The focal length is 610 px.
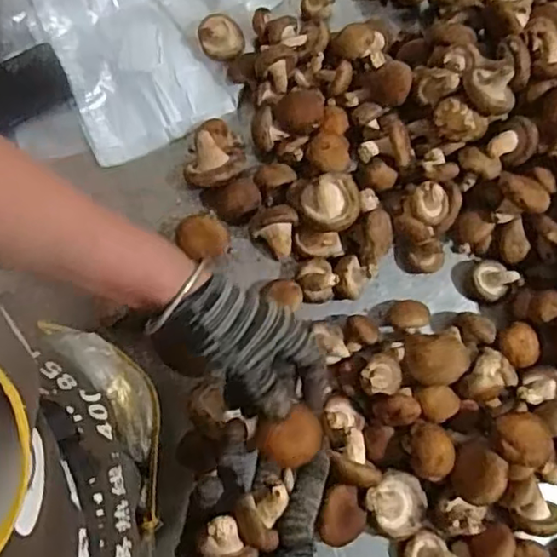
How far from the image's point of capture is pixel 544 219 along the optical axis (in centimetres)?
56.2

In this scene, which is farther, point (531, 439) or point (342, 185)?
point (342, 185)

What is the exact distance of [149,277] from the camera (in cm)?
40.4

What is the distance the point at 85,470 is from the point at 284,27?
0.483 meters

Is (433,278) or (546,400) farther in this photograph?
(433,278)

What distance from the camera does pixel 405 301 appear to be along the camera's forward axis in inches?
23.51

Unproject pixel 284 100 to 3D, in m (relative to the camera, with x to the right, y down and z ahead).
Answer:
(0.006, -0.179, 0.601)

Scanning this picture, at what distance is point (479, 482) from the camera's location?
1.693ft

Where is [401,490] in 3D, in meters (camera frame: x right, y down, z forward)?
(0.107, 0.184, 0.545)

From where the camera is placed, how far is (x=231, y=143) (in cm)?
62.2

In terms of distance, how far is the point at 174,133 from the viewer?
641mm

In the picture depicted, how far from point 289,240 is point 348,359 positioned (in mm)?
127

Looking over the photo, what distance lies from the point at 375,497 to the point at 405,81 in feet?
1.265

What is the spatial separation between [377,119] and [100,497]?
0.433m

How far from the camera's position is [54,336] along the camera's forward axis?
0.452 m

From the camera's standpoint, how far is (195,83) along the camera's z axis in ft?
2.123

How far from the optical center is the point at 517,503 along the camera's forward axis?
1.746 ft

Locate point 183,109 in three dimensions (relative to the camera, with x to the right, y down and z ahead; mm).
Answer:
(-102, -182, 642)

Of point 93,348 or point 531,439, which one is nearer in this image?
point 93,348

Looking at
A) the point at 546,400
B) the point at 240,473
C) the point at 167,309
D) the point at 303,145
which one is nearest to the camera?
the point at 167,309

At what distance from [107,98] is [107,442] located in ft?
1.296

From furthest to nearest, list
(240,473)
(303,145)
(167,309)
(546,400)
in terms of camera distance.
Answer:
(303,145), (546,400), (240,473), (167,309)

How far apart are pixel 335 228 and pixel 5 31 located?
16.35 inches
